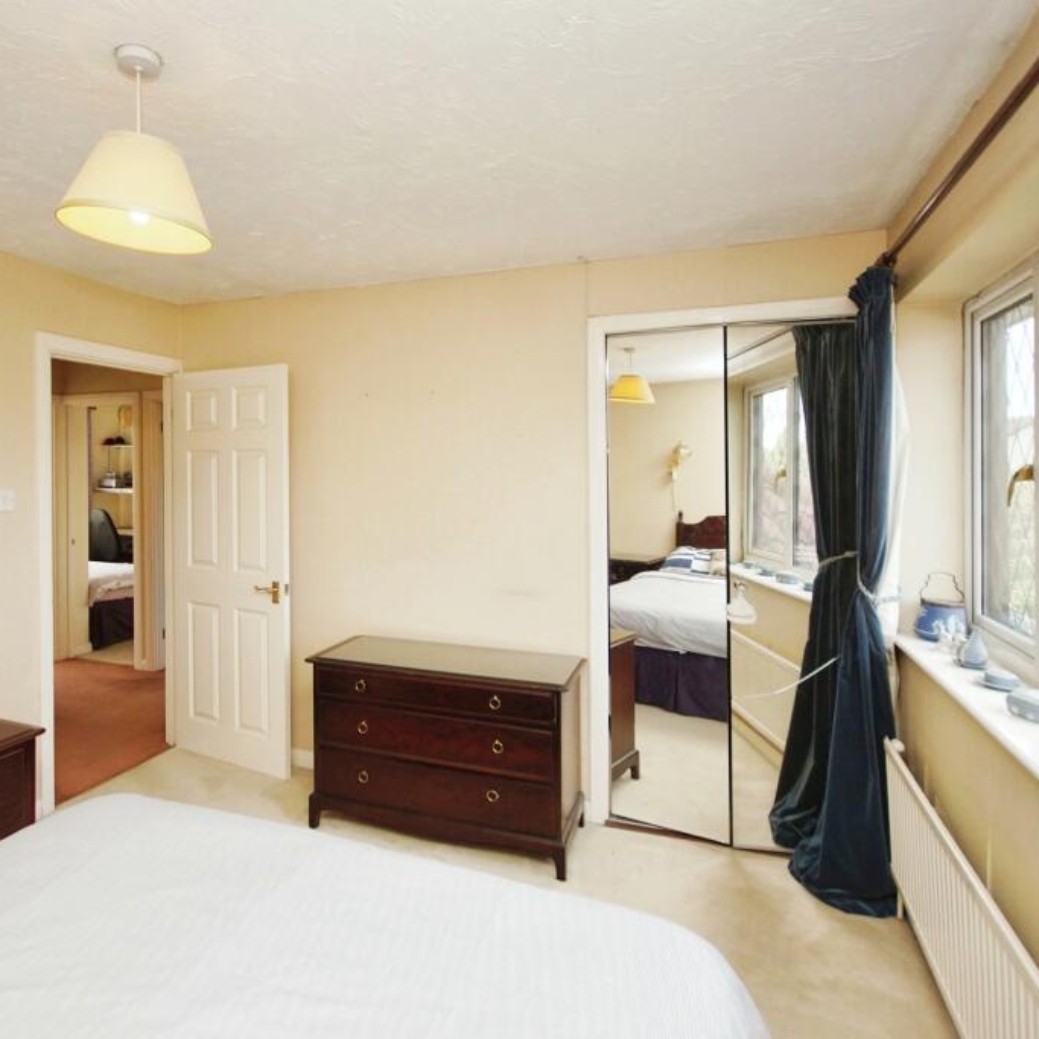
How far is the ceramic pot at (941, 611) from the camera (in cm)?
243.1
